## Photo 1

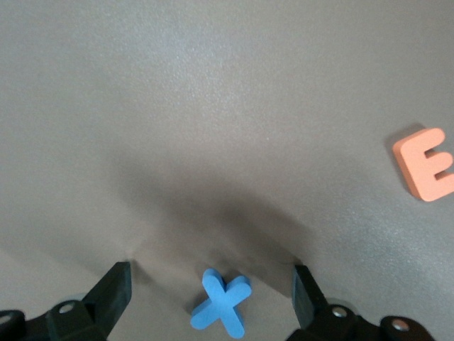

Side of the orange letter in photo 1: right.
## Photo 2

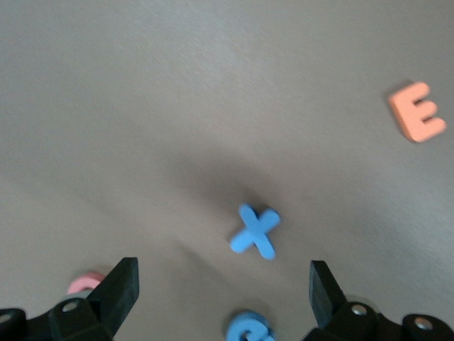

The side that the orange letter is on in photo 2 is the right.
